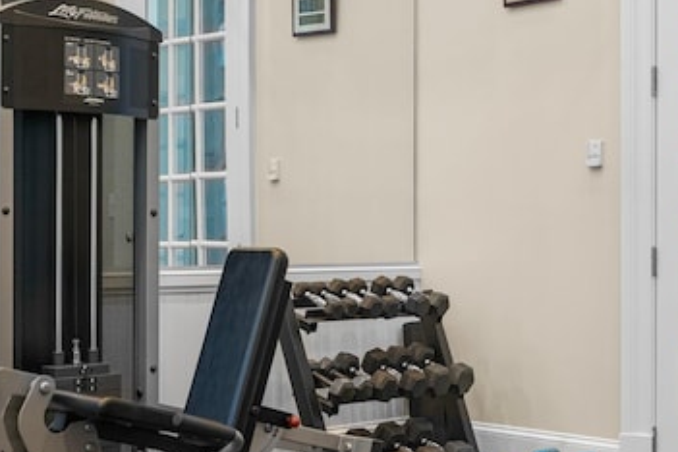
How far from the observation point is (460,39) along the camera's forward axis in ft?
18.0

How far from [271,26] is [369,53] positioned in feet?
1.47

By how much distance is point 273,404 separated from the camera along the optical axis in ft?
16.3

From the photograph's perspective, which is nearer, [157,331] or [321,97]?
[157,331]

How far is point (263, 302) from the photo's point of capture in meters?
3.82

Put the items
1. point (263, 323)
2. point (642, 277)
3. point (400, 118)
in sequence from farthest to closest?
point (400, 118), point (642, 277), point (263, 323)

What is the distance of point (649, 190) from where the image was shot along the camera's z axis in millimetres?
4763

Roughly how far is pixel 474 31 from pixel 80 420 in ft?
8.86

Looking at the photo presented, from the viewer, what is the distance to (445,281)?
18.1 ft

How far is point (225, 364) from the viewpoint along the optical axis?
3.82 metres

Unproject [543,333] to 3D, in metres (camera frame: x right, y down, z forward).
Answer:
(0.81, 0.42, 5.13)

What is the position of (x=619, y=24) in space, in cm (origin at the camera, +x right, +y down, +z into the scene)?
(105, -76, 487)

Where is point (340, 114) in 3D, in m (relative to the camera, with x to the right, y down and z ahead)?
(0.01, -0.49, 5.84)

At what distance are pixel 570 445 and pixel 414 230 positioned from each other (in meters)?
1.21

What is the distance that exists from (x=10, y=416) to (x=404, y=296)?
235cm

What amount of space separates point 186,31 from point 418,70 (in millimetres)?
1023

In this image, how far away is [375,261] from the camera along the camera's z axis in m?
5.61

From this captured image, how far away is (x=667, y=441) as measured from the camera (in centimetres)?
470

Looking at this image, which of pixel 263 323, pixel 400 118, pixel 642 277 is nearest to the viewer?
pixel 263 323

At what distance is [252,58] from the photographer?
18.3 ft

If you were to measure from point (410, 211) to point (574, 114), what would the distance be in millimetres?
961

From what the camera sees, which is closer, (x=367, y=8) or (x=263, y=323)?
(x=263, y=323)

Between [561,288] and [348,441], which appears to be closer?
[348,441]
